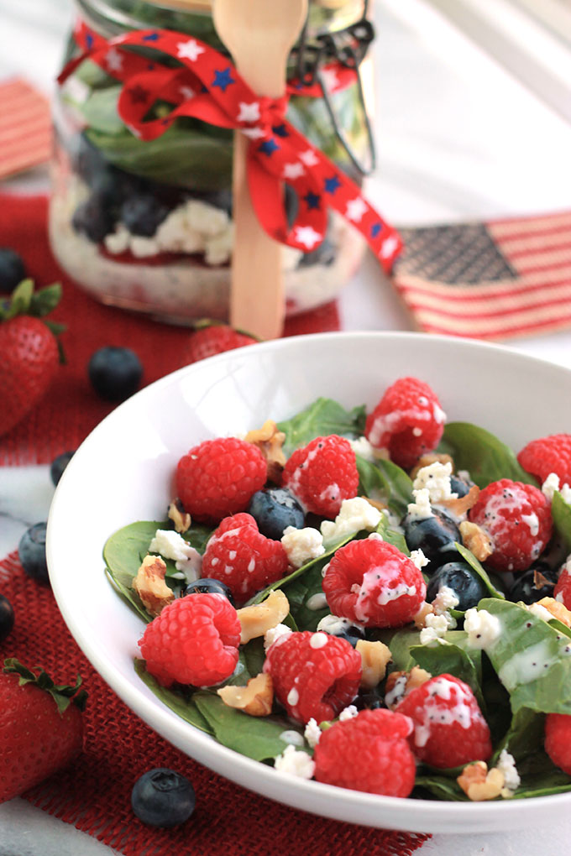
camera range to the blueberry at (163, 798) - 33.7cm
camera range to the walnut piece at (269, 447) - 39.1cm
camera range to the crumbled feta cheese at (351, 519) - 36.0cm
